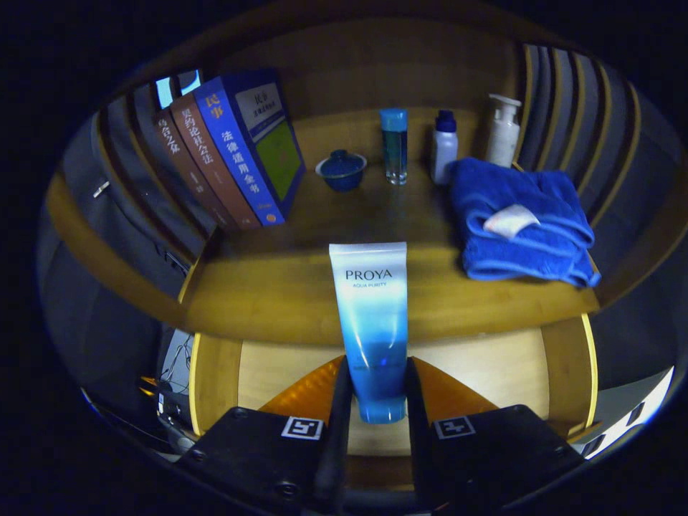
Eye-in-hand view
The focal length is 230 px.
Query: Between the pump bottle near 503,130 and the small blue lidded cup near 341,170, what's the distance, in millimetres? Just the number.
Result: 251
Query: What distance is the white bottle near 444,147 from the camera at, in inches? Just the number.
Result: 10
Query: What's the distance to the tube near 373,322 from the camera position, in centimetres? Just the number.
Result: 11
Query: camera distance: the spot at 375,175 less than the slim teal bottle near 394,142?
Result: nope
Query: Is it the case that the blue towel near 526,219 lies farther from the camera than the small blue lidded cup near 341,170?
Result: nope
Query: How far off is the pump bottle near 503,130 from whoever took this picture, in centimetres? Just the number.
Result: 23
